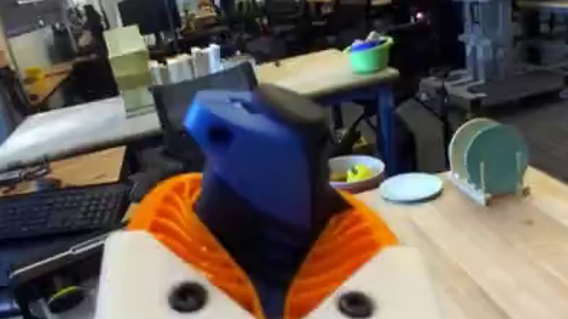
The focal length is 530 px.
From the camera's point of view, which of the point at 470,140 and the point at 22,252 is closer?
the point at 470,140

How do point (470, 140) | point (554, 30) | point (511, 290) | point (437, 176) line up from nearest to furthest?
point (511, 290) → point (470, 140) → point (437, 176) → point (554, 30)

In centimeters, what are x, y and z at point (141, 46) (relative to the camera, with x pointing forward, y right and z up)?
(247.0, -67.6, 53.6)

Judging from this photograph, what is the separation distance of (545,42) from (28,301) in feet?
15.248

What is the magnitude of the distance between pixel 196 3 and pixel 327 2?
53.28 inches

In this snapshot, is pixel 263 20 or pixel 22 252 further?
pixel 263 20

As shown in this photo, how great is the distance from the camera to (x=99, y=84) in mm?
4806

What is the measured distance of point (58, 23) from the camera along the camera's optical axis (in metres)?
5.328

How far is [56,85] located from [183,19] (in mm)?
1446

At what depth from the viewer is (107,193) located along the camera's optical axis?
1.157 m

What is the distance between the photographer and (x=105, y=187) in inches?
46.52

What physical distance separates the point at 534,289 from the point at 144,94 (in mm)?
2160

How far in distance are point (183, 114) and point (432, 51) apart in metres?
2.824

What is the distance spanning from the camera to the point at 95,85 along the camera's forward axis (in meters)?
4.805

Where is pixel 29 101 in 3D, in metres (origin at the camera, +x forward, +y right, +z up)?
(3.329, -1.639, 0.376)

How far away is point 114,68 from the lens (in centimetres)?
245.1

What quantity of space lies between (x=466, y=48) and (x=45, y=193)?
3680 millimetres

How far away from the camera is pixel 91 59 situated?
190.63 inches

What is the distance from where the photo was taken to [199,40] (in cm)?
494.6

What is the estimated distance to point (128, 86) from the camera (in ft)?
8.197

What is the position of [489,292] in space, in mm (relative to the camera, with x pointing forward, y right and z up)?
(677, 260, -169)

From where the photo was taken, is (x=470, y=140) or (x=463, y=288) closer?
(x=463, y=288)

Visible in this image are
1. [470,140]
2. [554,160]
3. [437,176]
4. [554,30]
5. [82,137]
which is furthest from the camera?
[554,30]
